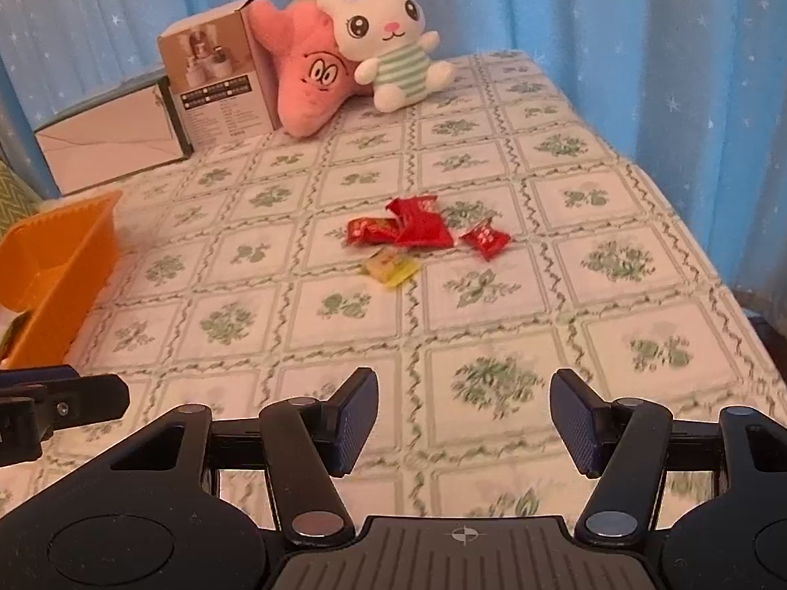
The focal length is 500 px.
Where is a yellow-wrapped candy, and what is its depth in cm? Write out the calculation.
Position in the image: (390, 267)
Edges: (372, 255), (410, 279)
Span in the image = sqrt((410 - 372)^2 + (279 - 255)^2) = 45 px
Actual span ≈ 3.6 cm
Distance = focal length * actual span / span in the image = 500 * 3.6 / 45 = 40.0 cm
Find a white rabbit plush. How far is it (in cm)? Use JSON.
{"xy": [392, 44], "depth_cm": 57.5}
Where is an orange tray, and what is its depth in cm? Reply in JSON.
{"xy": [43, 259], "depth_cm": 46.3}
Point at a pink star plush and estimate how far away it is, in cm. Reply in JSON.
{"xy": [305, 71], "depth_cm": 60.3}
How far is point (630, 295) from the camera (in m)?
0.330
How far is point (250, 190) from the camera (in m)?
0.517
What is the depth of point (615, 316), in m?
0.318
